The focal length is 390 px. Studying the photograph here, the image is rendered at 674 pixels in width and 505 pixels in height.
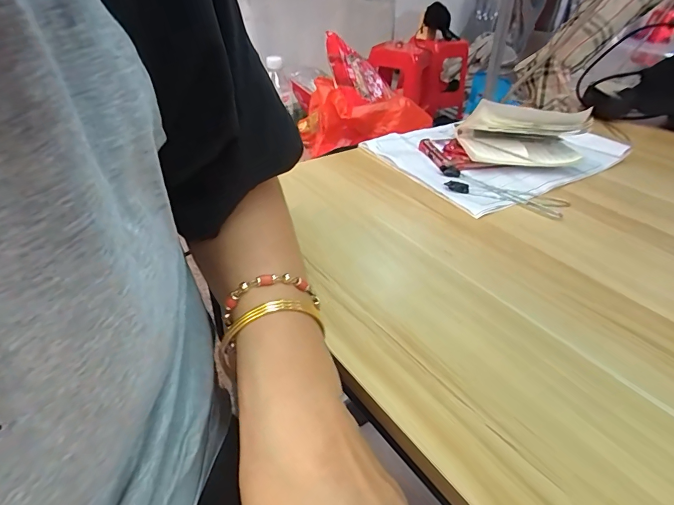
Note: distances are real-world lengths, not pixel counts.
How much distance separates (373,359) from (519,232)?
0.718 feet

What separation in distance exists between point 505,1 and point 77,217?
9.481 ft

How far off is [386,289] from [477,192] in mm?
195

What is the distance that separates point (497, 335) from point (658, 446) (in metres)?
0.102

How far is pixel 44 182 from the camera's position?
0.105 meters

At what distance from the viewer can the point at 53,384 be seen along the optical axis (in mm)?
118

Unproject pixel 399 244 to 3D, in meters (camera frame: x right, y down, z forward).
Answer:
(0.056, -0.007, 0.355)

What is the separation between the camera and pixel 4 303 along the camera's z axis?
10.6 centimetres

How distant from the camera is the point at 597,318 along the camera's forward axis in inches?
11.75

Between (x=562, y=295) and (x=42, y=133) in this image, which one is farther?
(x=562, y=295)

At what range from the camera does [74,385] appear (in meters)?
0.122

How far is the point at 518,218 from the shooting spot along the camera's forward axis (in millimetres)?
405

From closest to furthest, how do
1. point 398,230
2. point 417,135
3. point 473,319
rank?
point 473,319 < point 398,230 < point 417,135

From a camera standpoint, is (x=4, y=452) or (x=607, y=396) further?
(x=607, y=396)

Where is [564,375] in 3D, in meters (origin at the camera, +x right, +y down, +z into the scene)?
(0.147, 0.079, 0.255)

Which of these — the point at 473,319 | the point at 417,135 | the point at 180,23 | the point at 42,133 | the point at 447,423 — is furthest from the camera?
the point at 417,135

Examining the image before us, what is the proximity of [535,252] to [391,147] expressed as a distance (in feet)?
0.790

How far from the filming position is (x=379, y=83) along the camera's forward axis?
2.475ft

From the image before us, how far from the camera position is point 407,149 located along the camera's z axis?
0.527 m

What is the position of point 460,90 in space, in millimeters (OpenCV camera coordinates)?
(787, -1031, 2500)

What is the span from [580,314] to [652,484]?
0.126 metres

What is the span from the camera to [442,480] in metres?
0.203
